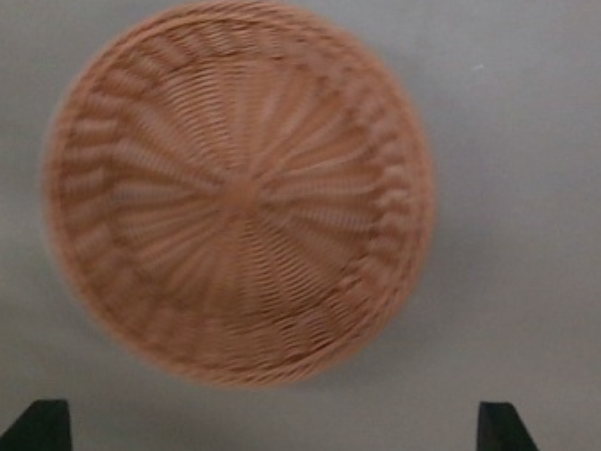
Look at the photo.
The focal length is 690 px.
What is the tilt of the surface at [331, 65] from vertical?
about 32°
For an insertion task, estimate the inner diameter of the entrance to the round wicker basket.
about 0.276 meters
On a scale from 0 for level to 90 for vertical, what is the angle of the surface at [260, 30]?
about 56°
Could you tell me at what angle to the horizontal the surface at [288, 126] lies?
about 1°
